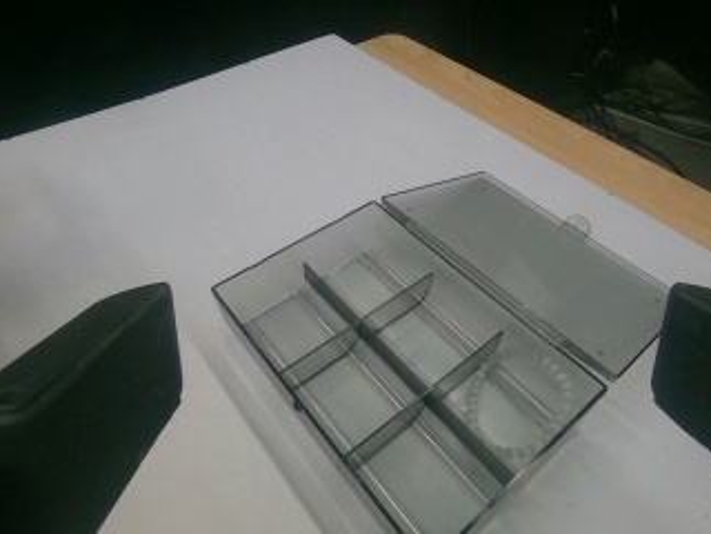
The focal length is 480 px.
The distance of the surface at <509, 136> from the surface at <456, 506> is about 13.3 in.
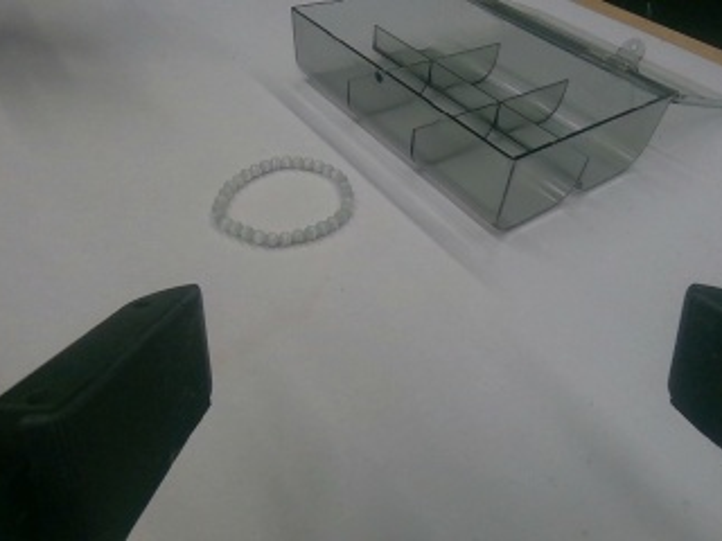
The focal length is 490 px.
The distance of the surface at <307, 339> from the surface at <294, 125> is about 6.0 in.
